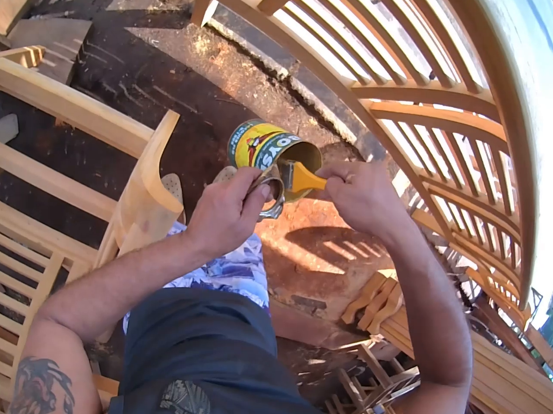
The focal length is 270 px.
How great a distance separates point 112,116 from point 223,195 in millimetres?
512

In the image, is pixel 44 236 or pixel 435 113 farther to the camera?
pixel 44 236

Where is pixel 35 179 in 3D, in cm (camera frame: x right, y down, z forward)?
(-78.6, -12.4, 60.2)

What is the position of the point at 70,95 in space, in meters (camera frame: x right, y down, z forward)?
(-0.548, -0.329, 0.517)

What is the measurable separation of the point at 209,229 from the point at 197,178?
906mm

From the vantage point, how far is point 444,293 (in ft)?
0.831

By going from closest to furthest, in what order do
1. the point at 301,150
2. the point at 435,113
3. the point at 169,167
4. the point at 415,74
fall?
the point at 301,150 → the point at 415,74 → the point at 435,113 → the point at 169,167

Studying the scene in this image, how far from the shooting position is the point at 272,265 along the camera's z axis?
5.041 feet

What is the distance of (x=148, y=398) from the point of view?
0.565 feet

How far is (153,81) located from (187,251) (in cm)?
93.6

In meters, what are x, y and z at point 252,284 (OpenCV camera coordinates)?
(-0.059, 0.192, 0.638)

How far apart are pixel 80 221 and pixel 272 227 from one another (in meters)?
1.029

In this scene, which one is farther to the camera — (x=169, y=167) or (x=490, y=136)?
(x=169, y=167)

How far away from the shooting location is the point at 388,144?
2.941 ft

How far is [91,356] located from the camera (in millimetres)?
1285

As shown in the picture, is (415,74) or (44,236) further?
(44,236)

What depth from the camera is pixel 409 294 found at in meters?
0.282

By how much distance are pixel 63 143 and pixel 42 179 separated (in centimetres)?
38.6

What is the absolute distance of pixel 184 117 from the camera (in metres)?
1.078

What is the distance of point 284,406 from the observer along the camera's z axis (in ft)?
0.775

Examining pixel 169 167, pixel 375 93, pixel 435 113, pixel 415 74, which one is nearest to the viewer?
pixel 415 74

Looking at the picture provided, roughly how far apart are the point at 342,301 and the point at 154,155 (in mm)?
1738

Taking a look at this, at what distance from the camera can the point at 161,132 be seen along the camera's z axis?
2.310 ft
